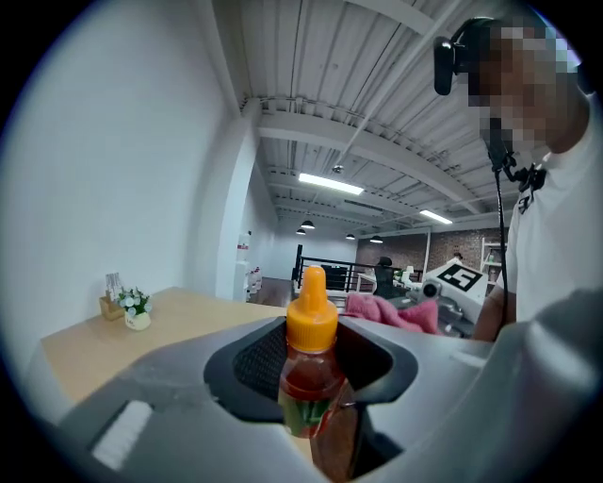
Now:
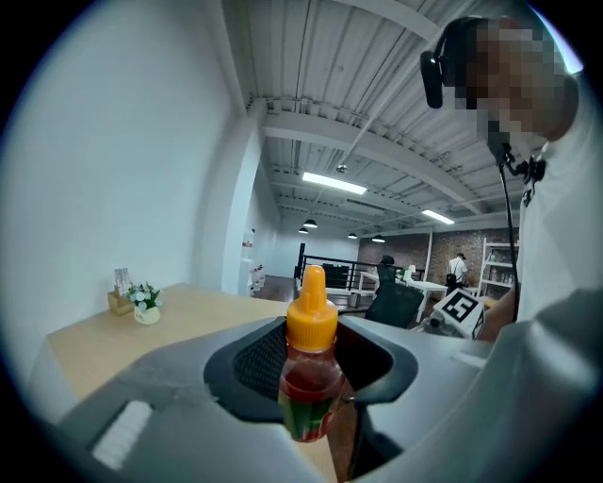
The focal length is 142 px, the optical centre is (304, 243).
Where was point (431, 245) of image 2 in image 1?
[430, 246]
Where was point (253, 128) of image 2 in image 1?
[248, 129]
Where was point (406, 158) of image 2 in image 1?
[403, 158]
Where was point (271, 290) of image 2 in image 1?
[268, 292]
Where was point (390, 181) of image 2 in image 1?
[387, 181]
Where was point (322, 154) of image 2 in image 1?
[318, 154]
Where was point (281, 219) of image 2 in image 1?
[278, 220]
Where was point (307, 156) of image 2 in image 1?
[303, 156]
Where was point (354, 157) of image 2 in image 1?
[351, 156]
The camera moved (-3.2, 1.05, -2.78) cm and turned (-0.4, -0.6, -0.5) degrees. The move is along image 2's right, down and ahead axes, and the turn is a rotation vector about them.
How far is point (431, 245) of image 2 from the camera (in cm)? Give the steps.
In image 1: (430, 246)
Lens distortion: too large to triangulate
Estimated depth: about 383.0 cm
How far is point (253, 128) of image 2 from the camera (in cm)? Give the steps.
In image 1: (248, 129)
Lens distortion: too large to triangulate
Estimated depth: about 130.9 cm
